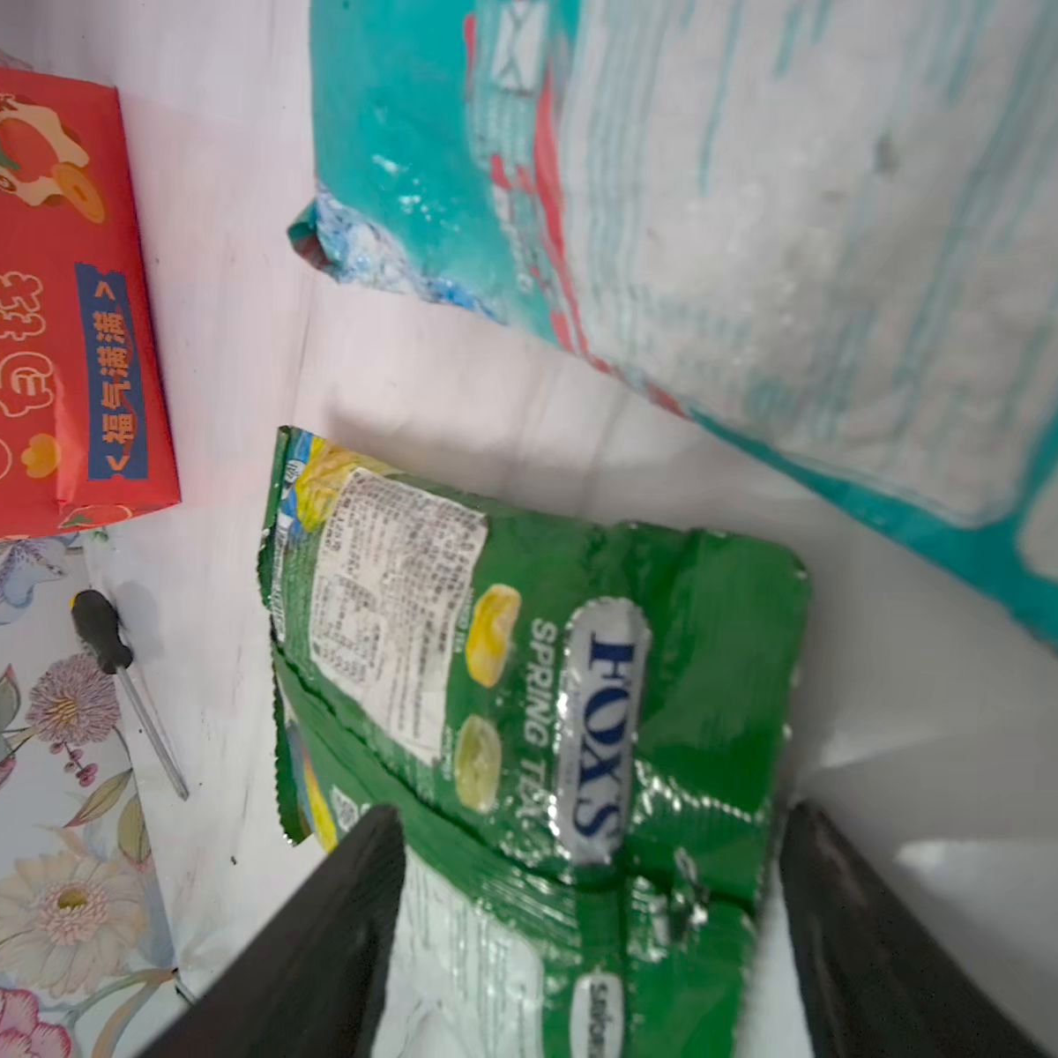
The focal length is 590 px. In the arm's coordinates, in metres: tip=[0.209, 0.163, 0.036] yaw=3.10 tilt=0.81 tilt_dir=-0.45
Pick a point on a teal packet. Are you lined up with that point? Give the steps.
Teal packet: pixel (1036, 270)
Going straight down, the gripper lands at: (581, 839)
Error right in the picture ≈ 0.050 m
Error up in the picture ≈ 0.075 m
Picture right, in the arm's axes = (cos(yaw), sin(yaw)) = (cos(3.10), sin(3.10)) = (-0.999, 0.042)
Picture up, in the arm's axes = (-sin(yaw), cos(yaw)) = (-0.042, -0.999)
Move = error right × picture right + error up × picture up = 0.050 × (-0.999, 0.042) + 0.075 × (-0.042, -0.999) = (-0.053, -0.073) m
New position = tip + move = (0.209, 0.163) + (-0.053, -0.073) = (0.156, 0.090) m
Length of the move = √((-0.053)² + (-0.073)²) = 0.090 m
Lined up (within 0.02 m)? 0.090 ≥ 0.02, so no
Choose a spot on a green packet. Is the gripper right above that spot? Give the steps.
Green packet: pixel (554, 666)
Going straight down, the gripper lands at: (581, 839)
Error right in the picture ≈ -0.007 m
Error up in the picture ≈ 0.025 m
Picture right, in the arm's axes = (cos(yaw), sin(yaw)) = (cos(3.10), sin(3.10)) = (-0.999, 0.042)
Picture up, in the arm's axes = (-sin(yaw), cos(yaw)) = (-0.042, -0.999)
Move = error right × picture right + error up × picture up = -0.007 × (-0.999, 0.042) + 0.025 × (-0.042, -0.999) = (0.006, -0.025) m
New position = tip + move = (0.209, 0.163) + (0.006, -0.025) = (0.215, 0.138) m
Length of the move = √(0.006² + (-0.025)²) = 0.026 m
Lined up (within 0.02 m)? 0.026 ≥ 0.02, so no
